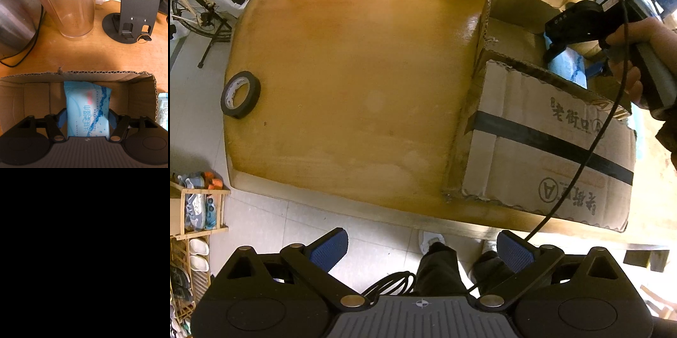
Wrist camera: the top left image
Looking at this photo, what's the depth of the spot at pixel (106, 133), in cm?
12.3 centimetres
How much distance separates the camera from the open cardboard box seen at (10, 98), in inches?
5.2 inches
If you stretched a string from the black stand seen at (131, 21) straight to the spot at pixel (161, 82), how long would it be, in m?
0.140 metres
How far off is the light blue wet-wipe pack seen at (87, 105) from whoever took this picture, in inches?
5.0 inches
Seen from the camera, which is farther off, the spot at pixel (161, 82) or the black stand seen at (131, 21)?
the spot at pixel (161, 82)
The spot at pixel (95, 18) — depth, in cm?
17.7 centimetres
